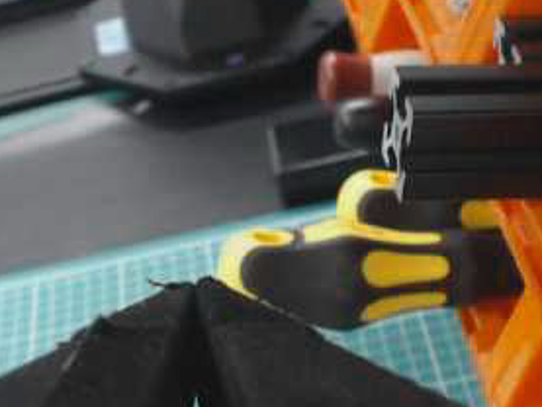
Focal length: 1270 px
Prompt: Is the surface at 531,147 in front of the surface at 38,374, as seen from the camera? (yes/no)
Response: No.

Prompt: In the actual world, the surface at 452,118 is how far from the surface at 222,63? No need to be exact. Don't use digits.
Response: Five hundred fifty-three millimetres.

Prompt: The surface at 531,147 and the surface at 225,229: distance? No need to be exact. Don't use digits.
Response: Four hundred forty-three millimetres.

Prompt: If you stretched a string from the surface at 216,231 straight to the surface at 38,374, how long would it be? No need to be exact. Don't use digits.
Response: Five hundred sixty millimetres.

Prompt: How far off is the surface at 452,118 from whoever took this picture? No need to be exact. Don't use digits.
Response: Two hundred twenty-six millimetres.

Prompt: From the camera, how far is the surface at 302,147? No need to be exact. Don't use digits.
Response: Six hundred eighty-five millimetres.

